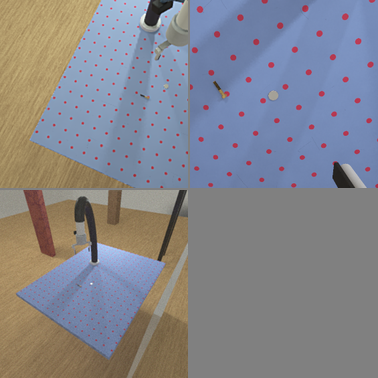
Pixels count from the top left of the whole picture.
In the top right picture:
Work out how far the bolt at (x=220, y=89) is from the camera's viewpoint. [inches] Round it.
around 14 in
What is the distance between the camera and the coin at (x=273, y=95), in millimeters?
around 380 mm
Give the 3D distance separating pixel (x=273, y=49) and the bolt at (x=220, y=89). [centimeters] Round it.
around 12 cm
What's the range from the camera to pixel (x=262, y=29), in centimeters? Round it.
around 34 cm
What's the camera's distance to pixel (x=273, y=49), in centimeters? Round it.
around 36 cm
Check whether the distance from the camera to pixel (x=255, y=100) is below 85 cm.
yep
